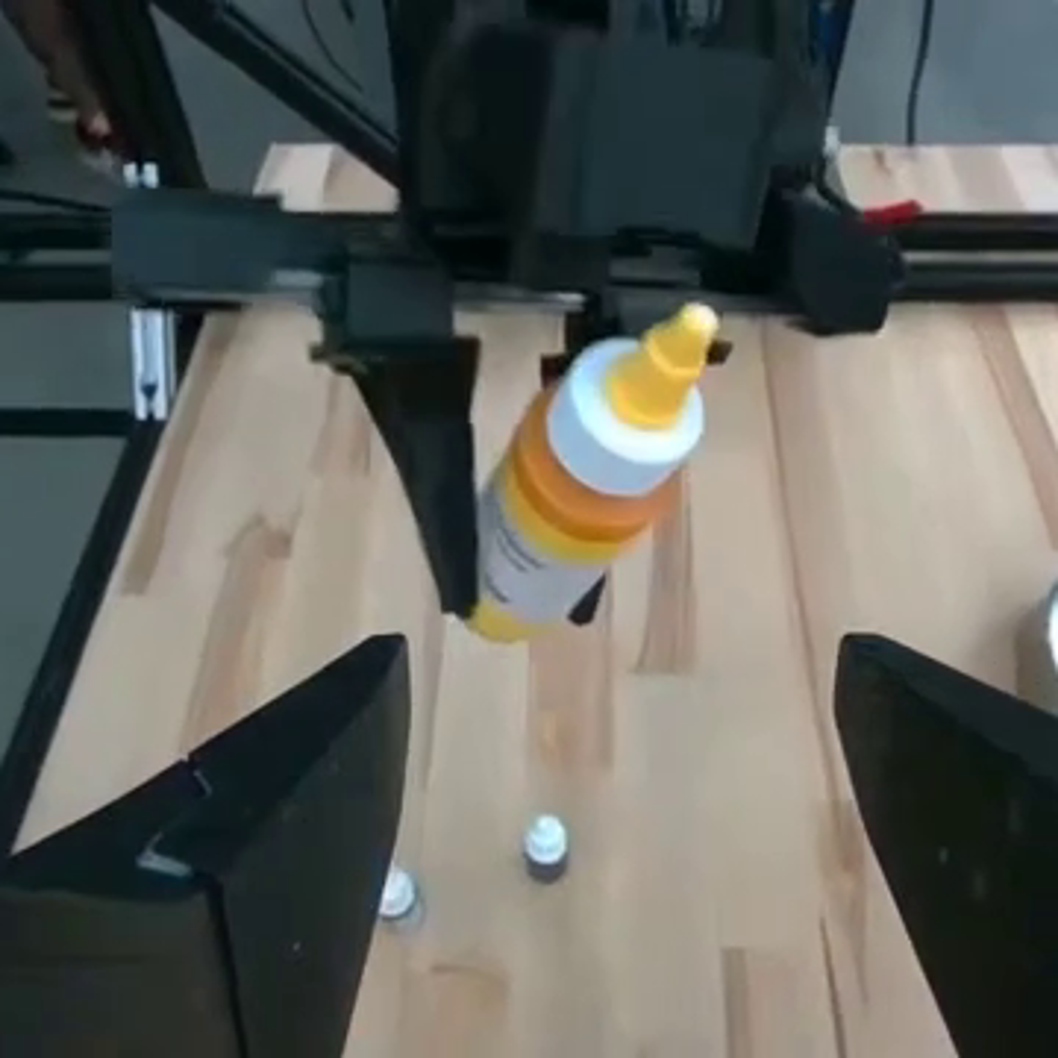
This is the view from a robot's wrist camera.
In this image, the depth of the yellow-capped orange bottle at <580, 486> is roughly 18 centimetres.
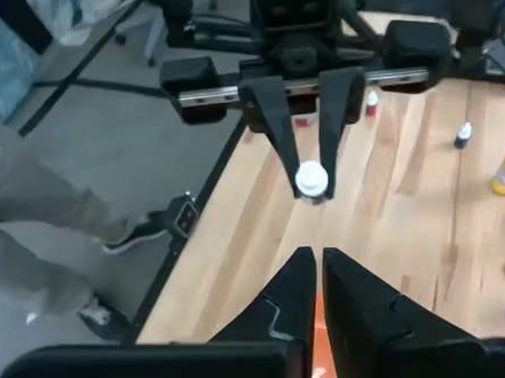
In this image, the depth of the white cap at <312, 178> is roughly 21 centimetres.
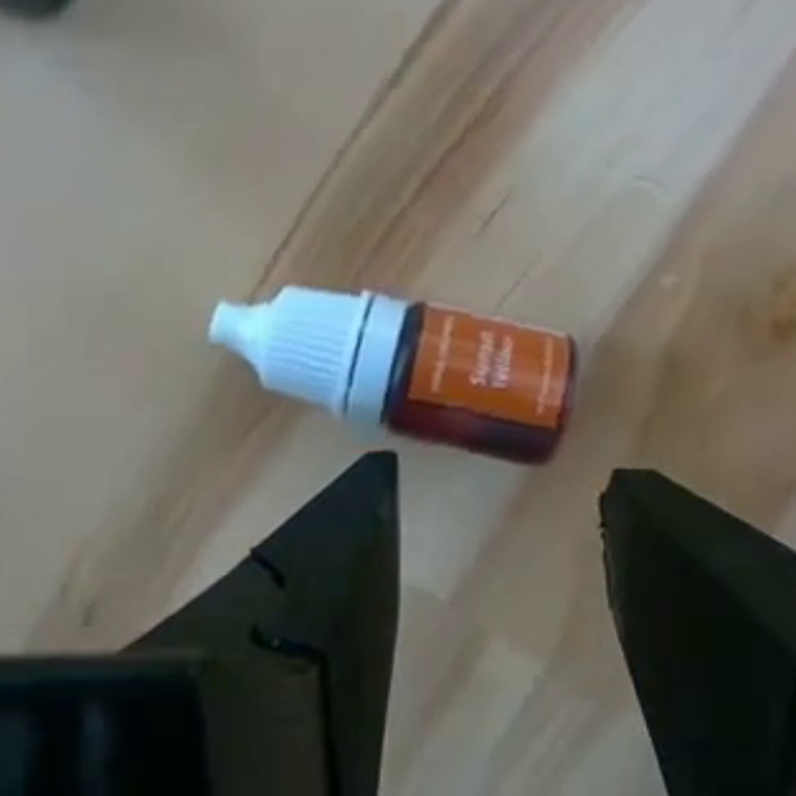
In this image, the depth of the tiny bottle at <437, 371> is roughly 10 centimetres.
